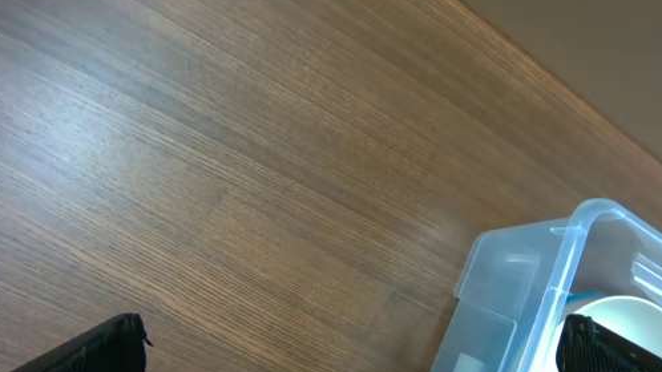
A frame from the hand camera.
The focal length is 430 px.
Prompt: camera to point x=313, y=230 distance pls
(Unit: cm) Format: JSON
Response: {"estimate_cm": 36.1}

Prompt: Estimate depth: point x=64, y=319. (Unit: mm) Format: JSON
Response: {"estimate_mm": 311}

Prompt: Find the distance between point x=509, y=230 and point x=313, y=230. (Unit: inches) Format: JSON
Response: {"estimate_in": 6.5}

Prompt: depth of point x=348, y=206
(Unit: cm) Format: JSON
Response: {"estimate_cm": 37.1}

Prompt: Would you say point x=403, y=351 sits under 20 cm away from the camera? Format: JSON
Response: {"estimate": false}

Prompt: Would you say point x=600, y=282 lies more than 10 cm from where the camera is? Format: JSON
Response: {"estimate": true}

